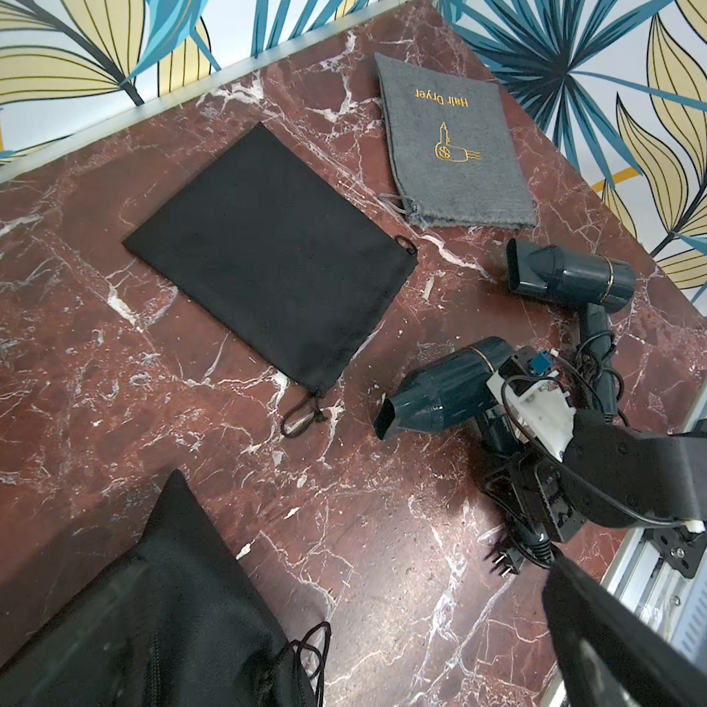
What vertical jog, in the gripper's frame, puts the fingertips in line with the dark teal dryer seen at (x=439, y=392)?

4.6 inches down.

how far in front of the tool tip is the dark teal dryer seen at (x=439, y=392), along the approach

10.3 inches.

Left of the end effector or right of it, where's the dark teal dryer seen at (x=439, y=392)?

Right.

